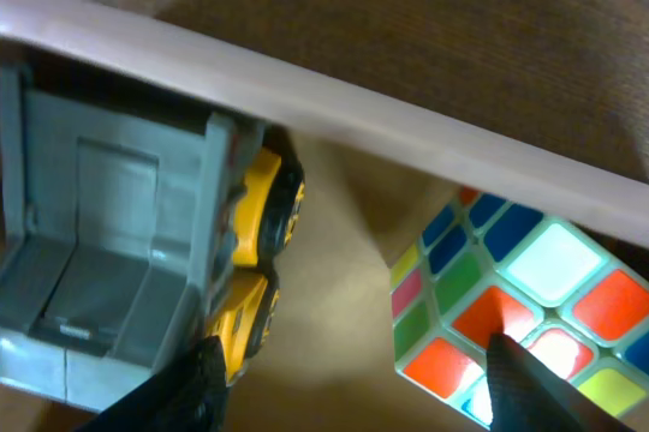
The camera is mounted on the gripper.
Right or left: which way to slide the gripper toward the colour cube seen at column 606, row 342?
The colour cube seen at column 606, row 342? right.
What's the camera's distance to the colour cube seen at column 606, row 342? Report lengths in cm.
9.7 cm from the camera.
